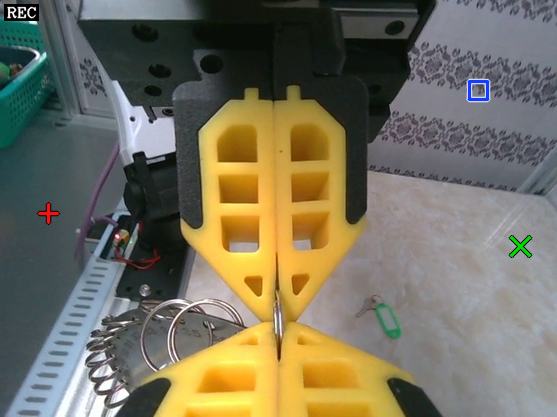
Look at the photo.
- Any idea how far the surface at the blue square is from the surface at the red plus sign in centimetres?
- 76.4 centimeters
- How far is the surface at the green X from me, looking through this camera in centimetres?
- 60.2 centimeters
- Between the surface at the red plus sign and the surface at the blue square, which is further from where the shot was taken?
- The surface at the blue square
